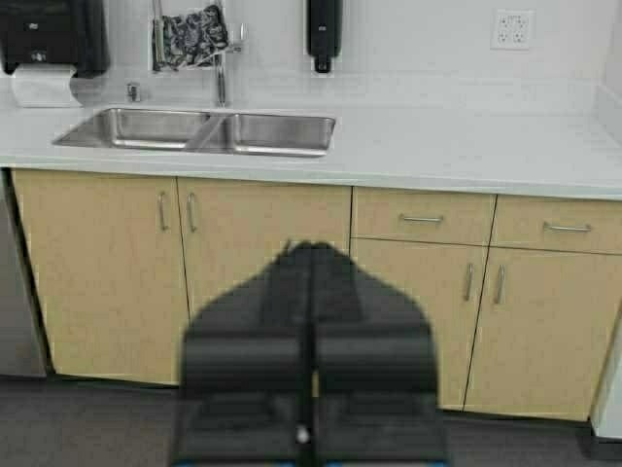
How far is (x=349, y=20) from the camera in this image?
73.41 inches

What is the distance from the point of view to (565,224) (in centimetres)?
146.0

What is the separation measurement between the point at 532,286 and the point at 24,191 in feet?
4.255

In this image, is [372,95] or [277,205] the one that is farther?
[372,95]

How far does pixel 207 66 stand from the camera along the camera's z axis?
1852 millimetres

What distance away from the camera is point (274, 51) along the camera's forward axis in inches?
75.54

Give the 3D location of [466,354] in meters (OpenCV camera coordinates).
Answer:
(0.345, 0.359, 1.653)

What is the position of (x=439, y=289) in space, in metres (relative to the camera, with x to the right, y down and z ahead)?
(0.260, 0.178, 1.578)

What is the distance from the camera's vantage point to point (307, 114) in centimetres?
190.0

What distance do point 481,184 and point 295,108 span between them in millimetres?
742

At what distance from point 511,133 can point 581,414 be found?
0.793 meters

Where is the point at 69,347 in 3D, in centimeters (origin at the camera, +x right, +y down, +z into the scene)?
(-77.6, 37.5, 181.8)

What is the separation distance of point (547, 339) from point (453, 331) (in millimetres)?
240

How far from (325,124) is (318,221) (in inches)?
17.56

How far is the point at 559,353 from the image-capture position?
1.617 metres

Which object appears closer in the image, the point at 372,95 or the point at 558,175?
the point at 558,175

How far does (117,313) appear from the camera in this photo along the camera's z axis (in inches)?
68.38

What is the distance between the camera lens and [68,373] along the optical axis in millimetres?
1864

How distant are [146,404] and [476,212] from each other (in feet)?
3.755

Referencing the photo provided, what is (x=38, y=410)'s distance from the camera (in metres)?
1.853
